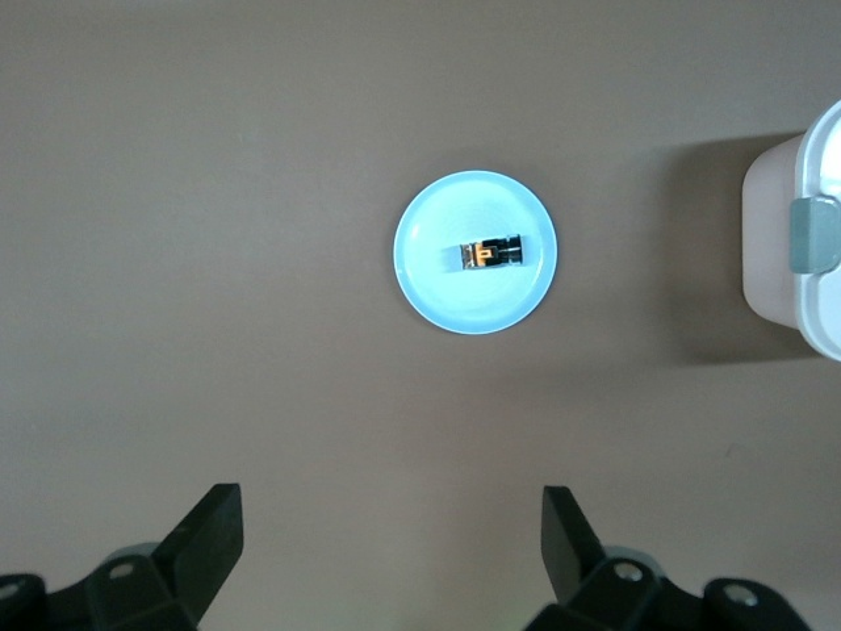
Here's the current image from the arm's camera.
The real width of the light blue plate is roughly 18.4 cm.
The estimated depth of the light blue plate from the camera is 58.1 cm.
